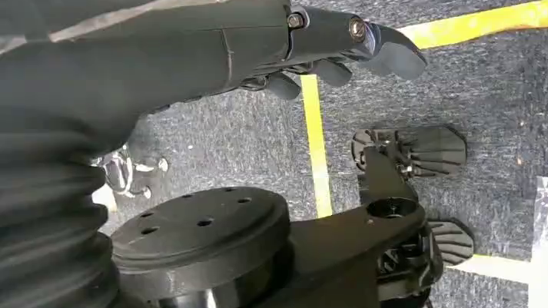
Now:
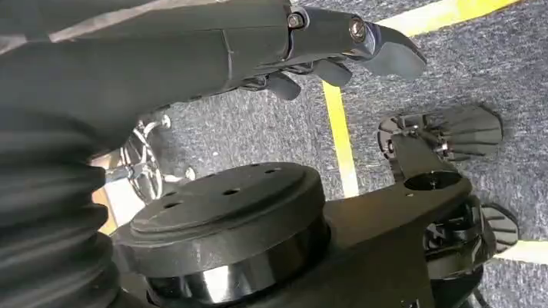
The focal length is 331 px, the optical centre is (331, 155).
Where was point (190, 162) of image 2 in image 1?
[164, 153]
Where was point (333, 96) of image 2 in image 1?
[313, 102]
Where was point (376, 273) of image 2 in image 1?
[331, 298]
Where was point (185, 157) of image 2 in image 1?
[159, 147]
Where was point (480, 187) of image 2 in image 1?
[443, 203]
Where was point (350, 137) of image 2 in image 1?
[325, 143]
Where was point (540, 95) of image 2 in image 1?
[502, 123]
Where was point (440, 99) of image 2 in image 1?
[412, 116]
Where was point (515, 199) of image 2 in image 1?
[473, 216]
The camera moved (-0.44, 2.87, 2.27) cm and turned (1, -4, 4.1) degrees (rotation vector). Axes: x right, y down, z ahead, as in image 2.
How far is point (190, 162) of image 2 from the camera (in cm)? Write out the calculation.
Match in image 1: (164, 153)
Lens distortion: small
With the camera's turn undone = (164, 153) rotated by (-1, 4, -4.1) degrees = (192, 170)
Parallax in y = 170 − 162 = 8 px, too small to triangulate
Depth by eye ≈ 119.5 cm
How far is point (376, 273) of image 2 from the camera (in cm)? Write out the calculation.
Match in image 1: (331, 298)
Lens distortion: small
With the camera's turn undone = (331, 298) rotated by (-1, 4, -4.1) degrees = (365, 304)
Parallax in y = 304 − 273 = 31 px
Pixels from centre = 304 − 155 = 149 px
Depth = (focal length × move down − pixels from centre × move ahead) ÷ parallax = (331 × 2.87 − 149 × 2.27) ÷ 31 = (949.97 − 338.23) ÷ 31 = 611.74 ÷ 31 = 19.7 cm
